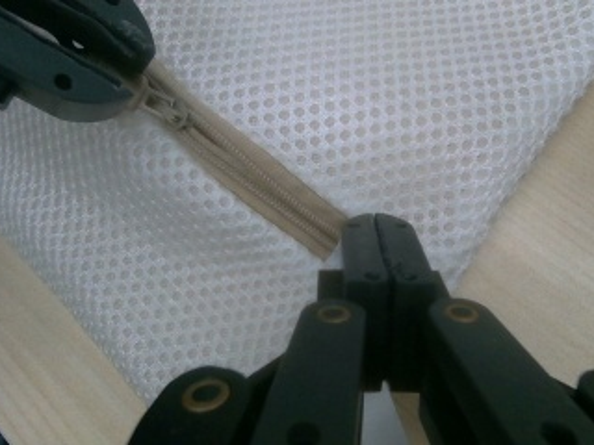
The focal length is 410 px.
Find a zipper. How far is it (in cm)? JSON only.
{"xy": [251, 180], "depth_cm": 10.9}
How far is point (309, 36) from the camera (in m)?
0.131
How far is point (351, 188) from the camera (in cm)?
10.7
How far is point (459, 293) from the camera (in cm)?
10.4
